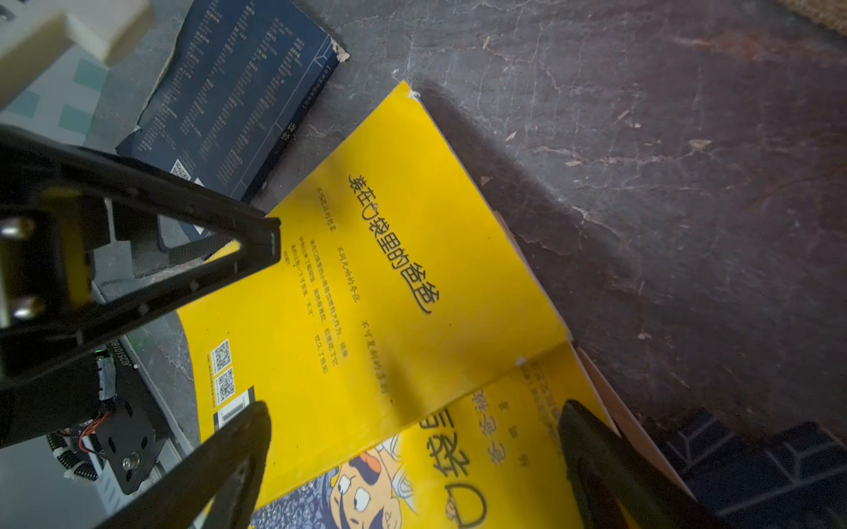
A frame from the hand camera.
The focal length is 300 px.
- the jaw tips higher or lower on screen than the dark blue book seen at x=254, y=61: lower
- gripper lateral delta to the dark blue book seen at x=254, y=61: 12.4 centimetres left
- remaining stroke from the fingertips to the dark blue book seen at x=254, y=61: 19.7 centimetres
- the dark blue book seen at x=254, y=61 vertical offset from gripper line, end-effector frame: 11.1 centimetres up
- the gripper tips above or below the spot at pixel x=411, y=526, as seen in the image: above
